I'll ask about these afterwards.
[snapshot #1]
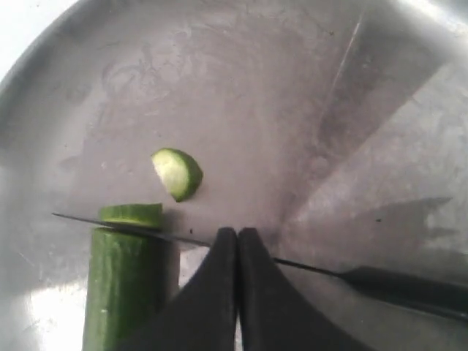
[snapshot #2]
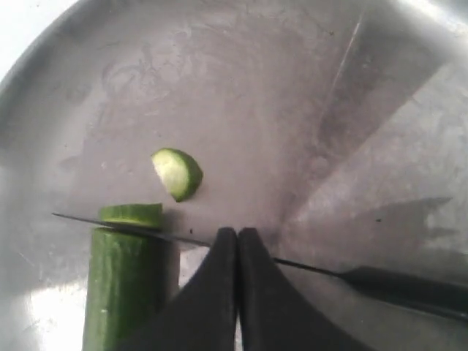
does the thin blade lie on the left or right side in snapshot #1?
left
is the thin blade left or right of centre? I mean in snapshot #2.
left
